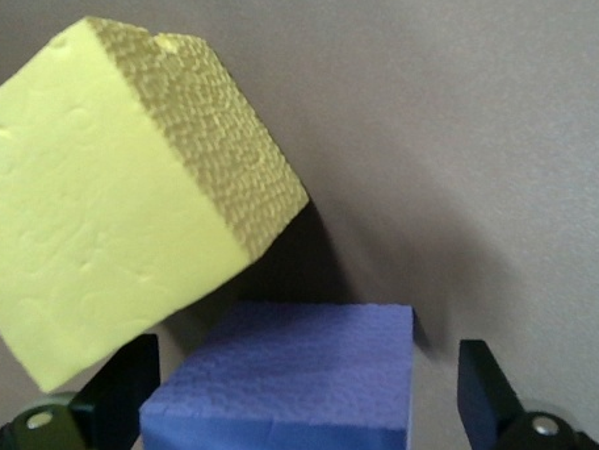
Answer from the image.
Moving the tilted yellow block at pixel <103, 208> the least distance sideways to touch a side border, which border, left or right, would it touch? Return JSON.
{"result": "left"}

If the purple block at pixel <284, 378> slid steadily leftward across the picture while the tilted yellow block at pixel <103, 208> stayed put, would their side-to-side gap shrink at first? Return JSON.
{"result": "yes"}

